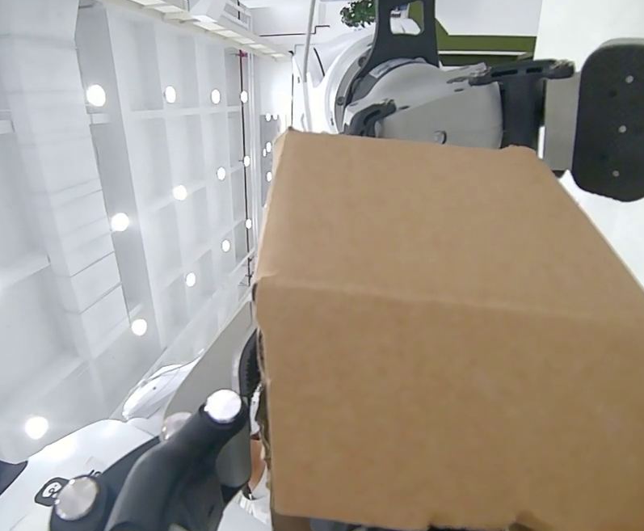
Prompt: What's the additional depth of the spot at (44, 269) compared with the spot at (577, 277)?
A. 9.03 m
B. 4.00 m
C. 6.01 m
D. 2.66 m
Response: B. 4.00 m

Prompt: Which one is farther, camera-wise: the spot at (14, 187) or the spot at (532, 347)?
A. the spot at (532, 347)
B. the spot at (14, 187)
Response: B. the spot at (14, 187)

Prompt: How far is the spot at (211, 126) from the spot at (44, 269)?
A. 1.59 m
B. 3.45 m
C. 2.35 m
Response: B. 3.45 m

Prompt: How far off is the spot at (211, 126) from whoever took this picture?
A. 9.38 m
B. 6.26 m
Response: B. 6.26 m

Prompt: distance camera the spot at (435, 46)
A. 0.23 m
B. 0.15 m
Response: A. 0.23 m

